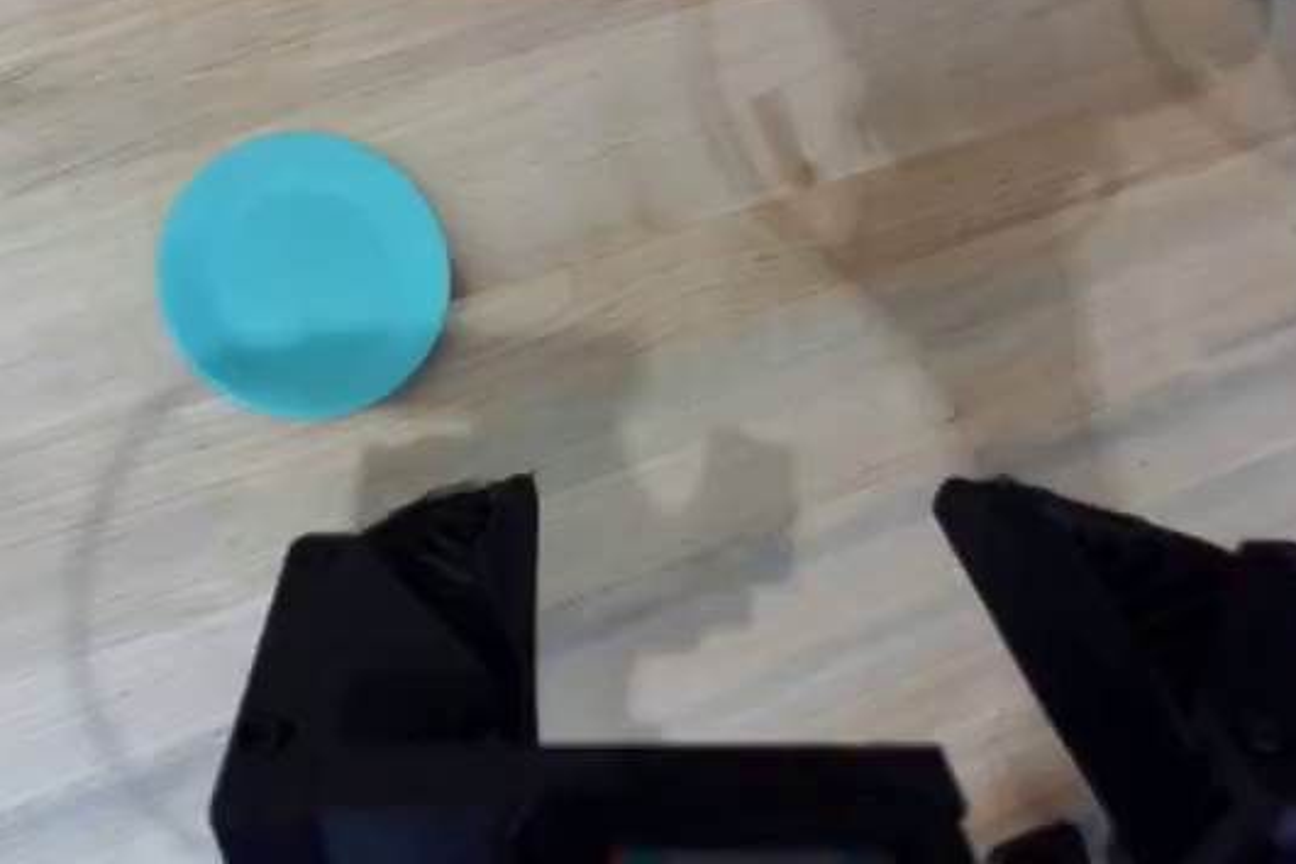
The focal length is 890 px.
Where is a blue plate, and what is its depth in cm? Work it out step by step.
Location: (303, 250)
Opposite edges: (159, 277), (447, 277)
Size in the image = 447 − 159 = 288 px
Physical size ≈ 11.4 cm
Depth = focal length × physical size / size in the image = 890 × 11.4 / 288 = 35.2 cm
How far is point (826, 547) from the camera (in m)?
0.402
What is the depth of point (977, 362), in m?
0.412
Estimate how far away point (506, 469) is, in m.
0.380
